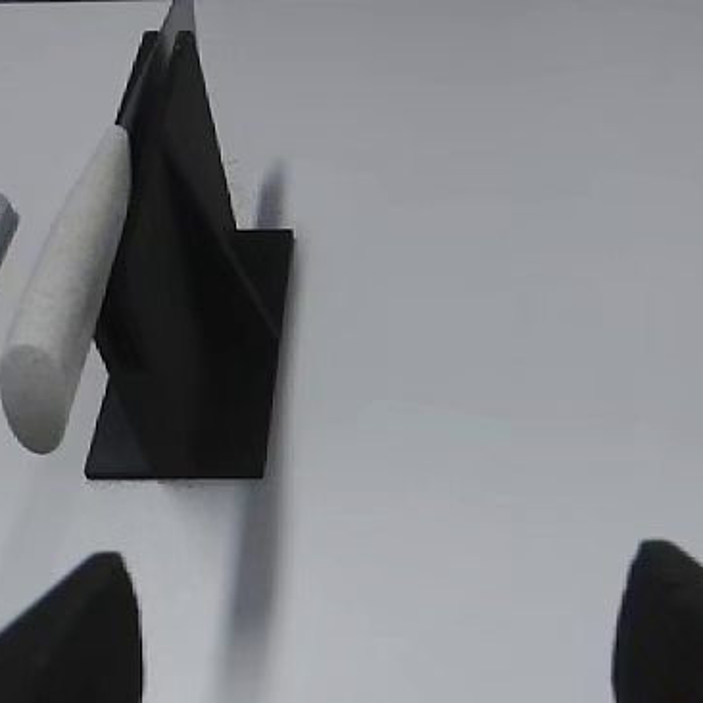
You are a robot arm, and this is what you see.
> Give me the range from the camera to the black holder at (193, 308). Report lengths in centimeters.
40.8 cm
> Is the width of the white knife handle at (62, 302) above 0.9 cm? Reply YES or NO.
YES
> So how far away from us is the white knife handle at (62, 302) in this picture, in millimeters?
273 mm
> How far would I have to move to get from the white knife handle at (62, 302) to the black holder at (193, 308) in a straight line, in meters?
0.136 m
